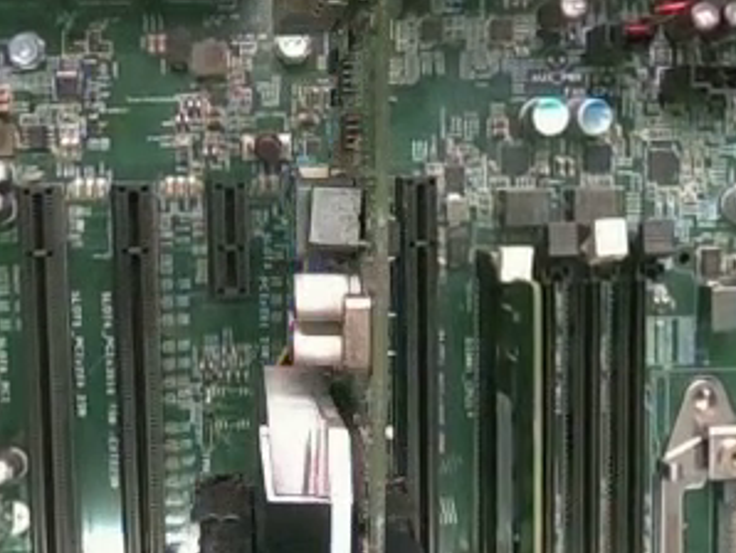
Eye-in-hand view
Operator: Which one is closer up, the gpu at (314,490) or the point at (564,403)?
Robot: the gpu at (314,490)
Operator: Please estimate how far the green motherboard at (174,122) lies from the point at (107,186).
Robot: about 0.8 in
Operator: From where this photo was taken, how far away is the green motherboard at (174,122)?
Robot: about 8.3 in
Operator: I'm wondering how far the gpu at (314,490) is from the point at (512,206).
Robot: about 4.4 in
